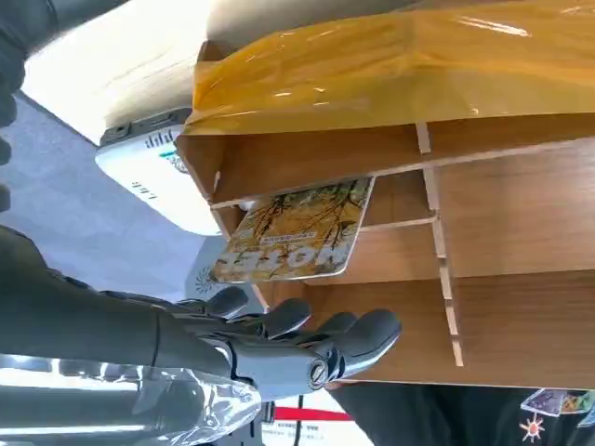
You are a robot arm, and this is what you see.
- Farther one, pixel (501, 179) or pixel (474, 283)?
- Pixel (474, 283)
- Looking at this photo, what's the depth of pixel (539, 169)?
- 17.5 centimetres
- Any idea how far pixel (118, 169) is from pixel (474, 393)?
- 56.4 centimetres
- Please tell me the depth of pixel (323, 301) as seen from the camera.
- 25.8 centimetres
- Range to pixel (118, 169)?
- 25.3 centimetres
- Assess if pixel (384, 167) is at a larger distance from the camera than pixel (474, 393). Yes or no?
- No
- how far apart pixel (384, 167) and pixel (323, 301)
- 13.5 centimetres
